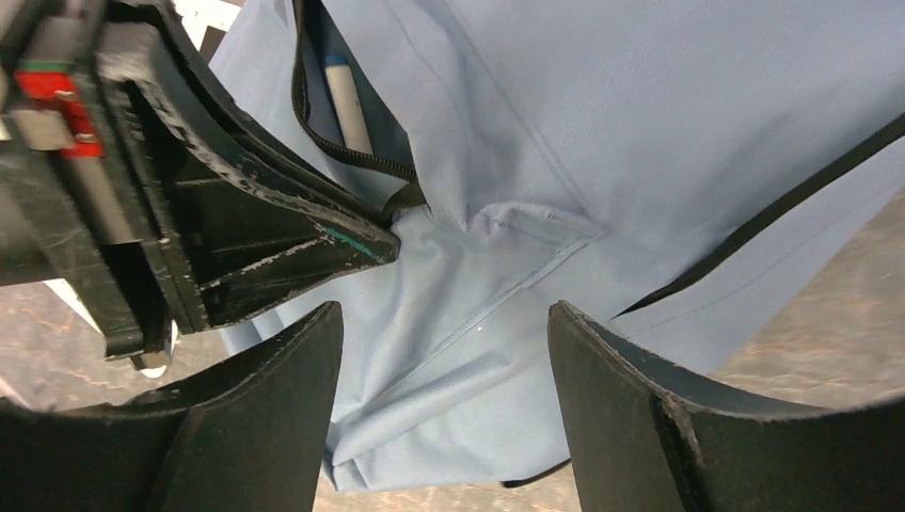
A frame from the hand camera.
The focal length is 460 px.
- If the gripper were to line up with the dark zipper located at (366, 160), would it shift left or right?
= left
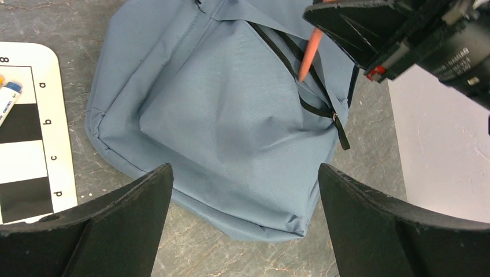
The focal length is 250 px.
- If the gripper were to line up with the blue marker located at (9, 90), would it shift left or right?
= left
